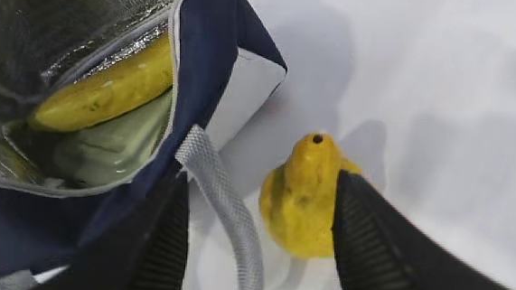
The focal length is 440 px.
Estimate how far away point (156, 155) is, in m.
0.227
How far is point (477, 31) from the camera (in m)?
0.387
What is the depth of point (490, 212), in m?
0.292
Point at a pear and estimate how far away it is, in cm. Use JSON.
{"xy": [304, 198], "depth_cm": 27.0}
